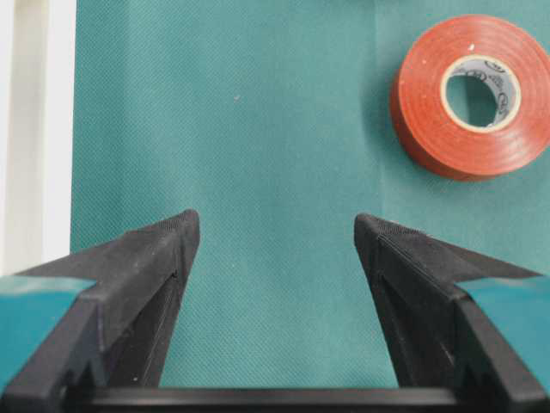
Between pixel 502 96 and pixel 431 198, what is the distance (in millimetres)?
59

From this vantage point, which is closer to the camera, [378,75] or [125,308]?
[125,308]

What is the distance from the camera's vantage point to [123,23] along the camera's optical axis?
0.26 metres

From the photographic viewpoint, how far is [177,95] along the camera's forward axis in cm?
25.8

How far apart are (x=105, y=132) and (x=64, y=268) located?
6.15 inches

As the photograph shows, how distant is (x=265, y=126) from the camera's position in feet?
0.84

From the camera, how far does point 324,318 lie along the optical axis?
244 millimetres

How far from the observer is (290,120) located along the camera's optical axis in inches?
10.19

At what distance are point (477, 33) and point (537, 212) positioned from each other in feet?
0.29

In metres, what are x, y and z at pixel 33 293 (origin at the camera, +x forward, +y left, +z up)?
(0.091, 0.039, -0.015)

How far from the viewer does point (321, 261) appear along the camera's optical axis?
248 millimetres

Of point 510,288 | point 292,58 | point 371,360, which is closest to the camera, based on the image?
point 510,288

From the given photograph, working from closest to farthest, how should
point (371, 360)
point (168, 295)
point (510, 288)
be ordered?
1. point (510, 288)
2. point (168, 295)
3. point (371, 360)

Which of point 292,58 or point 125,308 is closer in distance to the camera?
point 125,308

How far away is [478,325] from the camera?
0.09 meters

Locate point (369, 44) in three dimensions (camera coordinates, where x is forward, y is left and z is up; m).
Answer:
(0.267, -0.051, 0.078)

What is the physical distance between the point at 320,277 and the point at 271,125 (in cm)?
7.4

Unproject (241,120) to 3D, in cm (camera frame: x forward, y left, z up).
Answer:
(25.8, 1.1, 3.9)

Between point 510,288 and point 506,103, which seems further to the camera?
point 506,103

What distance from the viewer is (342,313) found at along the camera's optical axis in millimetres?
245

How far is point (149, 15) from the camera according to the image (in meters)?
0.26

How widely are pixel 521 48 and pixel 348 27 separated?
8.0 cm

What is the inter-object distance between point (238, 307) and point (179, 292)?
100 millimetres
